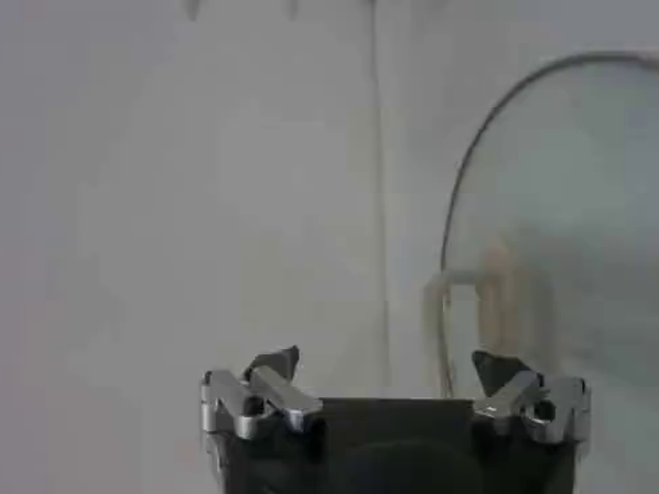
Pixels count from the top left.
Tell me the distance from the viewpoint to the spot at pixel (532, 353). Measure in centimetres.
25 centimetres.
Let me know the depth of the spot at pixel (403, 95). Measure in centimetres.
47 centimetres.
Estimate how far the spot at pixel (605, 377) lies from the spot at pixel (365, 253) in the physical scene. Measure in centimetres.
39 centimetres.
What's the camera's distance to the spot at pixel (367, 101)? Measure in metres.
0.57 metres.
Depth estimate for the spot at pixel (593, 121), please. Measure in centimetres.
20 centimetres.
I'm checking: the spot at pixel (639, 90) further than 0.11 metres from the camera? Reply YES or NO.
YES.
